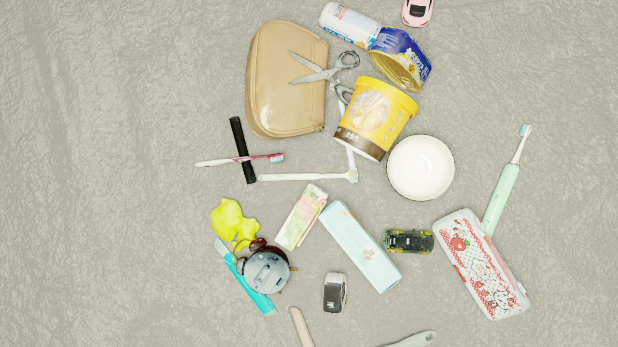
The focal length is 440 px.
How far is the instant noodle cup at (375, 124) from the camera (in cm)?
76.4
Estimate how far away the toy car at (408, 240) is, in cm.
79.7
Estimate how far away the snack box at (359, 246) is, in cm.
78.8
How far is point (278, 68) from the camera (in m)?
0.744
